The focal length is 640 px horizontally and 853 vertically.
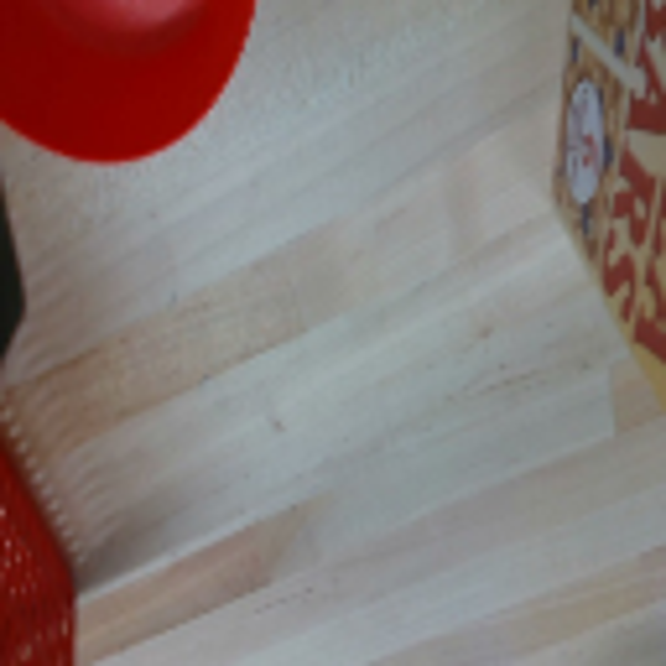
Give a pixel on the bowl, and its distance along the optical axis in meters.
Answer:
(117, 65), 0.229 meters

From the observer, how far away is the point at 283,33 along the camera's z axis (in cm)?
24.7

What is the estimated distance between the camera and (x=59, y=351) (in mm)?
294

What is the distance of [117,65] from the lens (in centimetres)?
22.9

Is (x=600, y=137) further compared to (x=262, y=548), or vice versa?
(x=262, y=548)

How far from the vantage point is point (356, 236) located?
281mm

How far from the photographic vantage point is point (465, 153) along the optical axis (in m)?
0.27

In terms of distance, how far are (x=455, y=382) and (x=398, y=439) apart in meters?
0.04

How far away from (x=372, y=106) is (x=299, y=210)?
4.5 cm

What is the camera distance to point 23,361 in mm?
296

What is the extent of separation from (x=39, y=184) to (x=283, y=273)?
0.338ft

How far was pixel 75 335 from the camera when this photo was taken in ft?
0.95

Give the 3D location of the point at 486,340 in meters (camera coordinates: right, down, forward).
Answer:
(0.072, 0.003, 0.304)

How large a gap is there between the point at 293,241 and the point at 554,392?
14.1cm

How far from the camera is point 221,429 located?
12.43 inches

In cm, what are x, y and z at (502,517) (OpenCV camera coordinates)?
(9.0, 7.5, 34.7)
